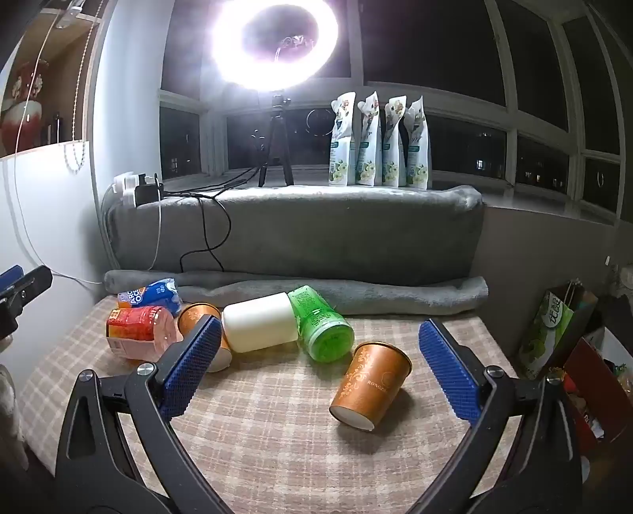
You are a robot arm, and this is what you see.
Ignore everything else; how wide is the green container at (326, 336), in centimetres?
It measures about 5.8 centimetres.
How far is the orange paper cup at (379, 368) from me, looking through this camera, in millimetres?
220 millimetres or so.
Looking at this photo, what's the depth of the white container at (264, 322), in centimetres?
Close to 30.5 centimetres.
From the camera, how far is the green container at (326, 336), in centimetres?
Maybe 28.6 centimetres.
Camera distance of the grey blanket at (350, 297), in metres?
I'd say 0.391 metres.
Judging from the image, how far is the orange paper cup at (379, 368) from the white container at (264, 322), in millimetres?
I'd say 158 millimetres.
